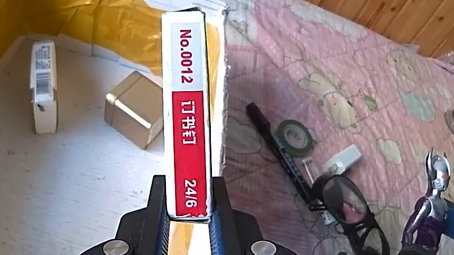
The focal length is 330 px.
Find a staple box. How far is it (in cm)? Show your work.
Position in the image: (189, 116)
Opposite edges: (182, 9), (190, 222)
Span in the image = sqrt((190 - 182)^2 + (222 - 9)^2) = 213 px
Physical span ≈ 6.8 cm
Distance = focal length * physical span / span in the image = 330 * 6.8 / 213 = 10.5 cm
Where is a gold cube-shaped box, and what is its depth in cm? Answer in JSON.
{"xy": [135, 109], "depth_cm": 28.7}
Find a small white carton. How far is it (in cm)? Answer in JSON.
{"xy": [44, 87], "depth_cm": 26.4}
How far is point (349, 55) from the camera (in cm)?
52.9
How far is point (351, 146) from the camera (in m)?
0.358
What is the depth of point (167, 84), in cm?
10.2
